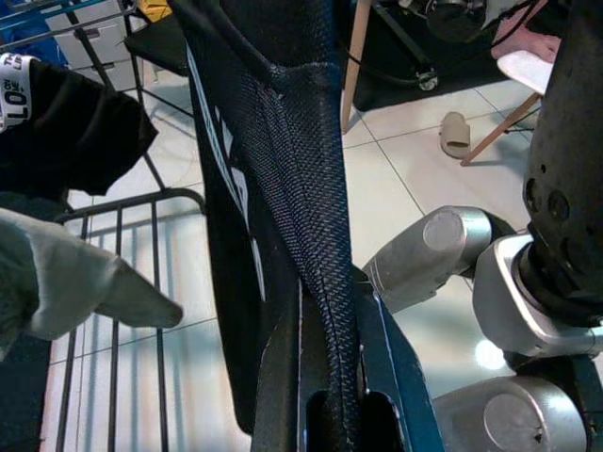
**Question:** depth from camera for the surface at (292, 367)
1: 33 mm 2: 67 mm
**Answer:** 2

**Question:** Please tell me the depth of the surface at (585, 370) as seen from the camera.
1: 192 mm 2: 112 mm 3: 557 mm 4: 327 mm
**Answer:** 4

**Question:** what is distance of the surface at (419, 421) to the camera
1: 61 mm 2: 318 mm 3: 106 mm 4: 183 mm
**Answer:** 1

**Question:** Compute the depth of the surface at (520, 368) in camera coordinates.
1: 229 mm 2: 362 mm
**Answer:** 2

